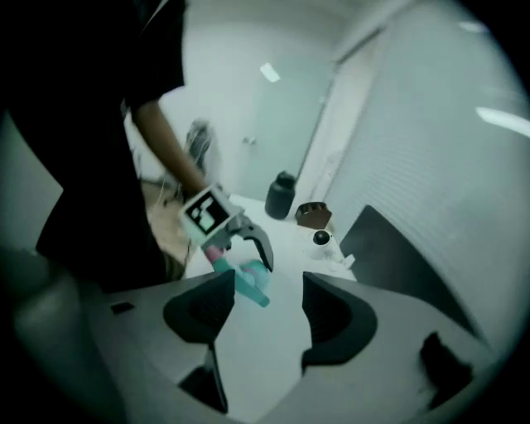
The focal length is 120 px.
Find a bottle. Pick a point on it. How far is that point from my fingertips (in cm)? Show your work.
Where the fingertips would meet: pixel (258, 269), depth ≈ 10.7 cm
Bottle: pixel (280, 196), depth ≈ 58.7 cm
Ahead = object depth − fingertip depth = 58.7 − 10.7 = 48.0 cm
Right of the fingertips ≈ 7.2 cm
Down from the fingertips ≈ -12.2 cm
Straight-line distance = √(ahead² + right² + down²) = √(48.0² + 7.2² + (-12.2)²) = 50.0 cm
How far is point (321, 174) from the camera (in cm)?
191.0
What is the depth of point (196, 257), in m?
0.358
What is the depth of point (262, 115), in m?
1.508
